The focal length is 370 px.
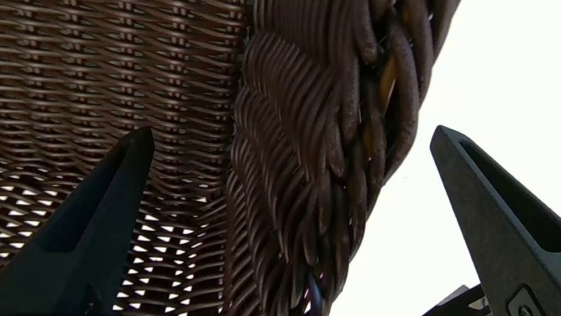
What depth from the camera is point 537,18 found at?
0.591ft

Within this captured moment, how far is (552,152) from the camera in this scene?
8.43 inches

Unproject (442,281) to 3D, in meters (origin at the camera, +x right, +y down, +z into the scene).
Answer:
(0.112, 0.086, 0.261)

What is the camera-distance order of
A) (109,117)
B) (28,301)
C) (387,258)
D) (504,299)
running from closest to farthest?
(28,301) → (504,299) → (109,117) → (387,258)

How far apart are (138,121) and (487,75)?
184 millimetres

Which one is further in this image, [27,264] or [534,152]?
[534,152]

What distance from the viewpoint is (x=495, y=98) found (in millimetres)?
199

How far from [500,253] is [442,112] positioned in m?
0.126

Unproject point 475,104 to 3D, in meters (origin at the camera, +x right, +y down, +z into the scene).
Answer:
(0.104, -0.029, 0.201)

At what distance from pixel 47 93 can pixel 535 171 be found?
276 mm

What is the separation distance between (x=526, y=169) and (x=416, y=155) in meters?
0.065

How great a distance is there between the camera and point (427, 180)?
22.3cm

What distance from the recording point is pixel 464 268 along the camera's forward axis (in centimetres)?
25.5

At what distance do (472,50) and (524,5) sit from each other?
0.028m

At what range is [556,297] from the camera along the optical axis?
74 mm

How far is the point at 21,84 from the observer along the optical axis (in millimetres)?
179

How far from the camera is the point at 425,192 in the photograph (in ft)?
0.746

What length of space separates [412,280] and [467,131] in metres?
0.114

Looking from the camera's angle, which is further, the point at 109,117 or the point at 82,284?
the point at 109,117

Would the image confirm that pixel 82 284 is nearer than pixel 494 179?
Yes

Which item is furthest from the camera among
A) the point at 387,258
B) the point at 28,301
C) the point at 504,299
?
the point at 387,258

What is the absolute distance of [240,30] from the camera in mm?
170

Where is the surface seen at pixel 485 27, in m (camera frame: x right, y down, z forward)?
(0.099, -0.063, 0.182)
